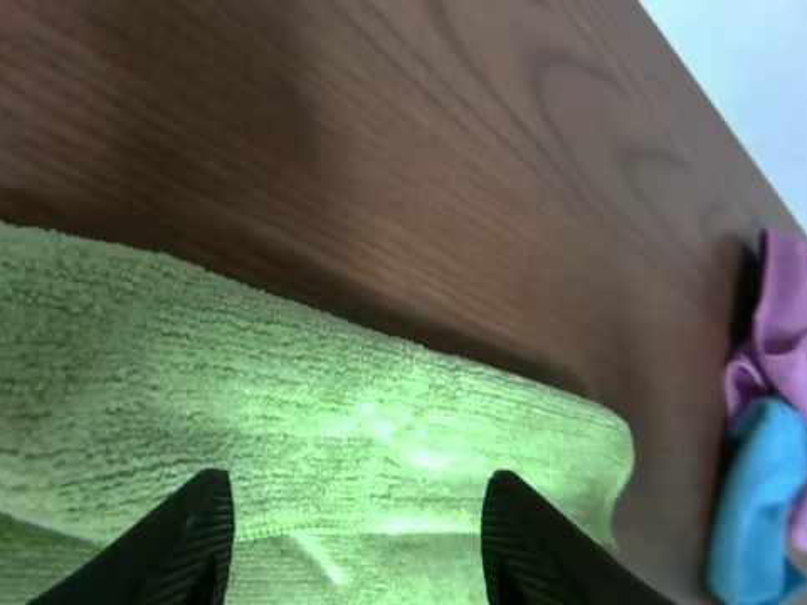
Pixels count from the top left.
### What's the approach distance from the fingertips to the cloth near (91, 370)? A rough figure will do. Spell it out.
Four centimetres

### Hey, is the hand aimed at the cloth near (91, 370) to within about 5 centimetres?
No

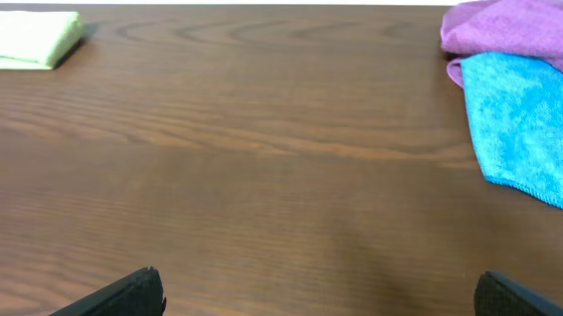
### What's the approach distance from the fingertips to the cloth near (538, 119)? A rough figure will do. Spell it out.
Twenty-five centimetres

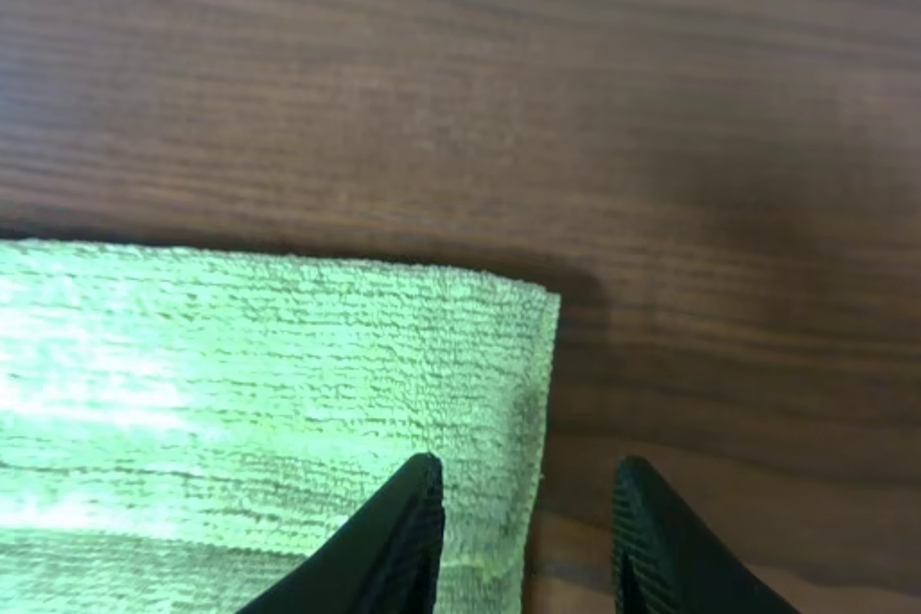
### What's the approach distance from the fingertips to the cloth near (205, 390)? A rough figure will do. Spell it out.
Four centimetres

